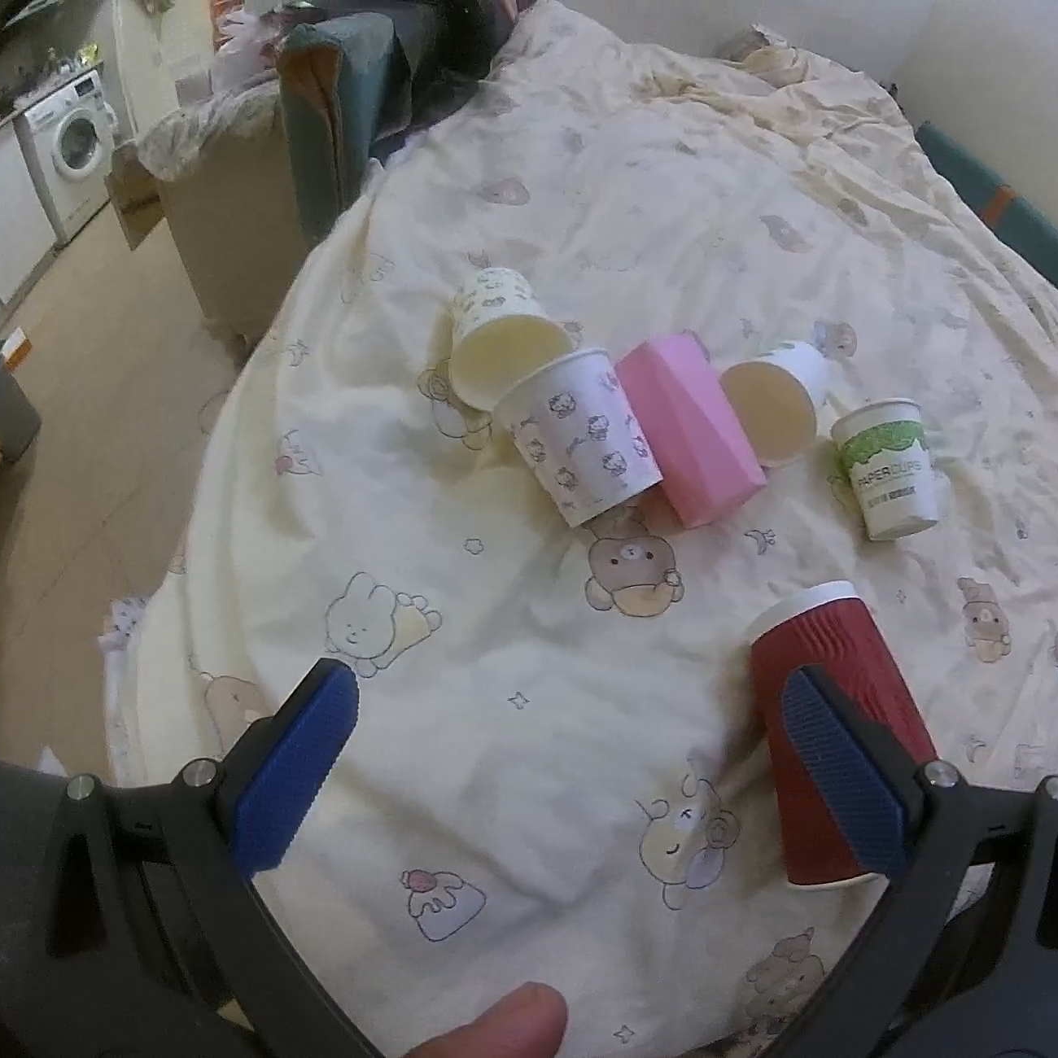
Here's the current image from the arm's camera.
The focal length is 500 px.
Grasp planning: width of the kitten-print cup at (572, 424) in mm?
58 millimetres wide.
How far is the kitten-print cup at (572, 424) from where the picture was taken in mm?
Approximately 227 millimetres.
Estimate the camera's range to the white cup at (776, 391). (in mm)
Looks like 271 millimetres.
Estimate how far from the lens the pink cup at (703, 453) is. (in mm)
It's about 251 millimetres away.
So which is further, the green-print cup at (880, 442) or the cream cartoon bedspread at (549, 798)?
That's the green-print cup.
